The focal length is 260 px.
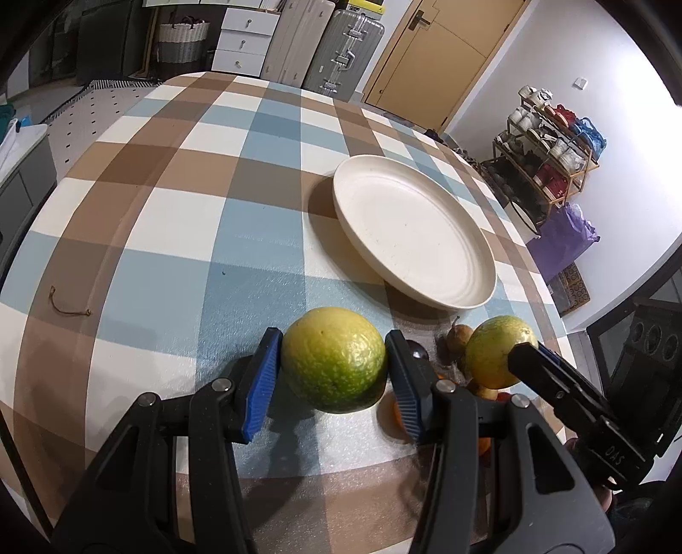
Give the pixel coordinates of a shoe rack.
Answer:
(550,171)

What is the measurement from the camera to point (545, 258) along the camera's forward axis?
4.155 feet

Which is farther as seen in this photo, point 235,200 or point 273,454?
point 235,200

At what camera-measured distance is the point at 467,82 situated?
2.135m

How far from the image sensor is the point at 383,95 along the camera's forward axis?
2.310 meters

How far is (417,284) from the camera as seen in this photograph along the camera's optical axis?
0.833ft

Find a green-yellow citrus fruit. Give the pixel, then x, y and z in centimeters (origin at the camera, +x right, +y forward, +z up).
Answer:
[333,360], at (0.0, 8.8, -3.3)

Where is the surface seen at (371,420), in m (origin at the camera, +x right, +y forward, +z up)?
(0.027, 0.161, -0.108)

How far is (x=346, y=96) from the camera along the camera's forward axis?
5.573ft

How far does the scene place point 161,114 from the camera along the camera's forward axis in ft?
0.882

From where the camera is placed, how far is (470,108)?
7.831ft

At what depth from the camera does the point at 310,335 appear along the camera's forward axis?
3.67 inches

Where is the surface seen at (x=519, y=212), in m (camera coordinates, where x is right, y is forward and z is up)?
(1.179, 1.339, 0.345)

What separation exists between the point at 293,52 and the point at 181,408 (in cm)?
203.2

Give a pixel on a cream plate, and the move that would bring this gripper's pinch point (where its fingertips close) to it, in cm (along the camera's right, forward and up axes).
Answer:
(469, 298), offset (15.0, 13.0, 0.0)

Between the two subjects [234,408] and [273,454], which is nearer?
[234,408]

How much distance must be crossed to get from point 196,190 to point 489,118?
303.8 centimetres

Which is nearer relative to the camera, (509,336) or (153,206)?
(509,336)

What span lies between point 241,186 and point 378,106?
9.153ft

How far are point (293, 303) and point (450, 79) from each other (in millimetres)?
3137

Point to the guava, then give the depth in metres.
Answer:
(495, 352), 0.126 metres
